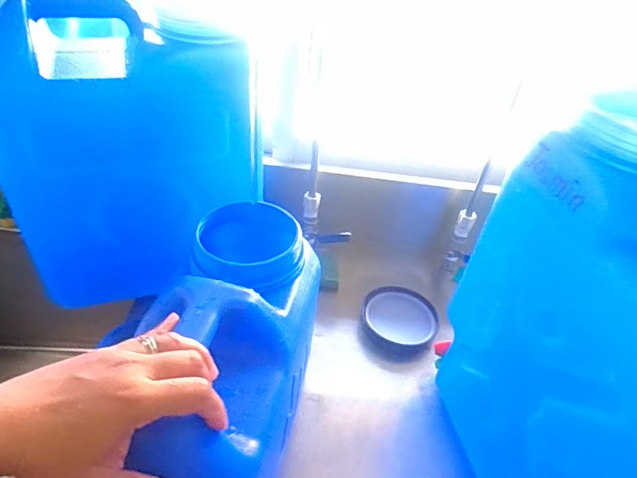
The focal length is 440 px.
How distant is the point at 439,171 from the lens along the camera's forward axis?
828 millimetres

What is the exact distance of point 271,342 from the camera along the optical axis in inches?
16.03

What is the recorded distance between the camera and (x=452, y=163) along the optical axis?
32.19 inches

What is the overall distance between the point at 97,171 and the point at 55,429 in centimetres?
37.3

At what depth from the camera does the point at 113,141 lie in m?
0.531

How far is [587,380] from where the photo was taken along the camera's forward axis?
33.9cm

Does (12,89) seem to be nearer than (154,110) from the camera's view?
Yes

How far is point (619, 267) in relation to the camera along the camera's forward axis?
1.066ft

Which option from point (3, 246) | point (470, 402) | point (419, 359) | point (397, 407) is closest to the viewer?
point (470, 402)

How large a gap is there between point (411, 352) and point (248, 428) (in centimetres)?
37.3

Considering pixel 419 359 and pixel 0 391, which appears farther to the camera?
pixel 419 359

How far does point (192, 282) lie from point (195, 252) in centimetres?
6.2

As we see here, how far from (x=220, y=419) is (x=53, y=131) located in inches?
15.38

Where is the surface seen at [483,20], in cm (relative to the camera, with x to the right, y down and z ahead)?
(28.1, -37.3, 75.0)

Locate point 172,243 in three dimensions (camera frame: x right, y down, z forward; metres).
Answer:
(-0.208, 0.006, 0.625)

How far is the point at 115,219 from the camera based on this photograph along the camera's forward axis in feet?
1.931

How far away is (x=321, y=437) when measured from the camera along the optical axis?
56.4 cm

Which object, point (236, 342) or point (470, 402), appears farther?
point (470, 402)

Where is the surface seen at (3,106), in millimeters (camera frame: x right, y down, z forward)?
(-333, -140, 464)

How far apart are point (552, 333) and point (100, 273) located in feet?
1.830

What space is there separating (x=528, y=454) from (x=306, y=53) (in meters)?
0.647

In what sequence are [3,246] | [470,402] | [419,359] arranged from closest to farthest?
[470,402] < [419,359] < [3,246]

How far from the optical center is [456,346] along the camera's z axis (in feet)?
1.761
